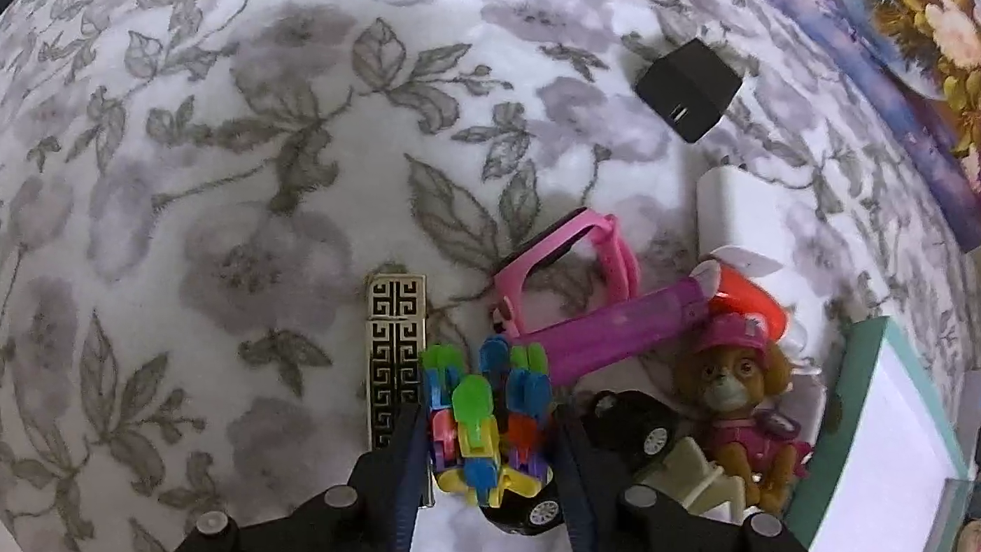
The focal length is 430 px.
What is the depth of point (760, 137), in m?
0.205
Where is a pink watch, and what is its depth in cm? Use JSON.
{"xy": [600, 228], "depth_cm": 16.0}
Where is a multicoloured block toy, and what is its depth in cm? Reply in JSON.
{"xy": [488, 418], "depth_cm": 10.8}
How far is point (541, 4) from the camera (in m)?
0.189
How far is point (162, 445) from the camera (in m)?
0.128
